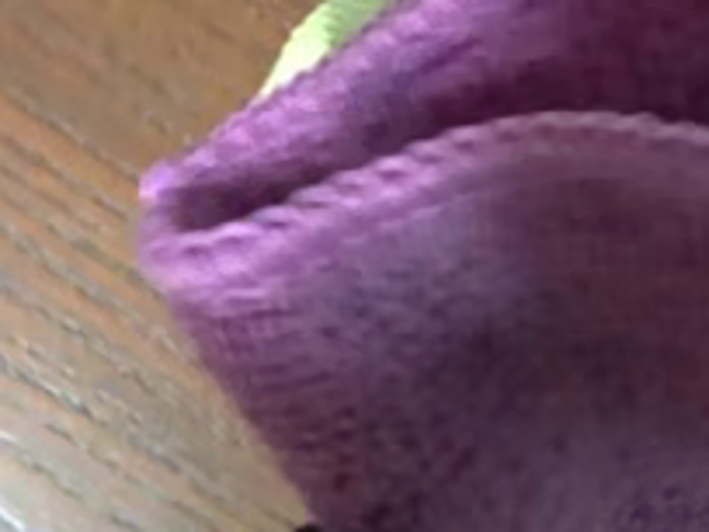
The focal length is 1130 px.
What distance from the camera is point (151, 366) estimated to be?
7.21 inches

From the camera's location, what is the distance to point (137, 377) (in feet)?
0.601

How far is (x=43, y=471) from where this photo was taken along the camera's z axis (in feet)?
0.601

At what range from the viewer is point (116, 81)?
0.591 feet

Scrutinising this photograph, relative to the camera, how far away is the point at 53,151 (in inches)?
7.10

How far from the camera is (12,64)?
0.179 meters

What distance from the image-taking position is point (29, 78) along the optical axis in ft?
0.589
